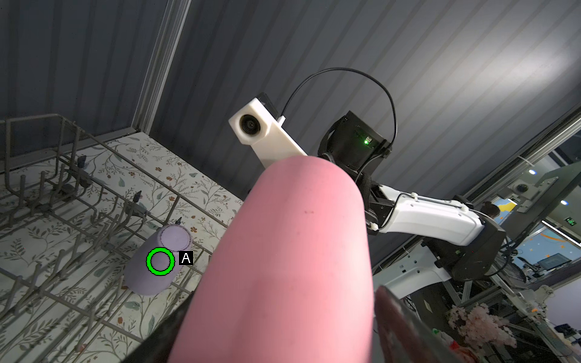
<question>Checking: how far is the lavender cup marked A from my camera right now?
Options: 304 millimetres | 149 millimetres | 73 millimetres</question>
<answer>304 millimetres</answer>
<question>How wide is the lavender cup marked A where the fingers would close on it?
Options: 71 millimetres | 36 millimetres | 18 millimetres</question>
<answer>71 millimetres</answer>
